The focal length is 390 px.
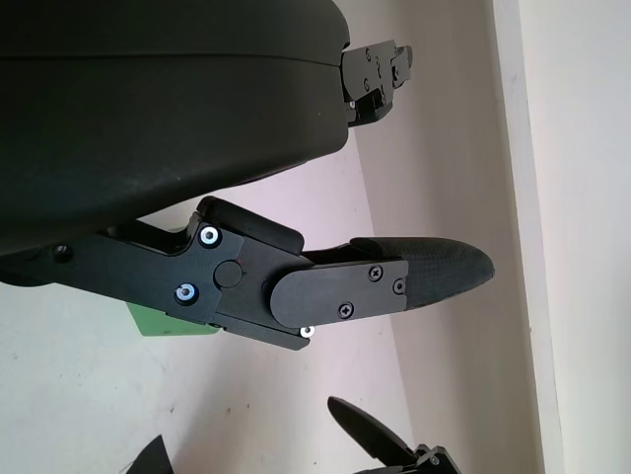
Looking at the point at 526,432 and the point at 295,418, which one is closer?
the point at 295,418

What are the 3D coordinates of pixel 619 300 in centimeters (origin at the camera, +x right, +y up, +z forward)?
(38.9, -8.6, 48.9)

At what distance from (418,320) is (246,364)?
0.386 meters

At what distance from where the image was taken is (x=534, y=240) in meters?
0.481

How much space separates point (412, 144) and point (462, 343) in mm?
311

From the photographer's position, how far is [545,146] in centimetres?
45.9

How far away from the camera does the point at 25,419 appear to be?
0.152 metres

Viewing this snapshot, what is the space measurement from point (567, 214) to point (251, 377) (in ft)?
1.395

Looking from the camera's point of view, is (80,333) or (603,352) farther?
(603,352)

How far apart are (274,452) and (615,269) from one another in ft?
1.507

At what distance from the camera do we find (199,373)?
24.4 cm

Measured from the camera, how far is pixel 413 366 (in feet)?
2.099

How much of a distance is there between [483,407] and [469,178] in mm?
373

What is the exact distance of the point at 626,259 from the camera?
46.8cm

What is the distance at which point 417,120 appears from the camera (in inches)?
20.37

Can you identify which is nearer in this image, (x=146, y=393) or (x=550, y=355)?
(x=146, y=393)

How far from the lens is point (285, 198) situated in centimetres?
37.3

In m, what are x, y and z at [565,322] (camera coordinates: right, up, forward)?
(0.339, -0.120, 0.518)

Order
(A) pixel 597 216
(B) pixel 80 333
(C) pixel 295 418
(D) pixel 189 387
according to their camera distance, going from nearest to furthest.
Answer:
(B) pixel 80 333, (D) pixel 189 387, (C) pixel 295 418, (A) pixel 597 216

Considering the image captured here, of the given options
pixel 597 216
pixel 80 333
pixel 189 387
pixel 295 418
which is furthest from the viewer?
pixel 597 216

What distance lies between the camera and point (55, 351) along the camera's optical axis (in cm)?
16.5

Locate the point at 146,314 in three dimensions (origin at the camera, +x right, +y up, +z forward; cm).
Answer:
(-8.7, -4.2, 20.0)

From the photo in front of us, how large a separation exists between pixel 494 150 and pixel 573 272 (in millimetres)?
188
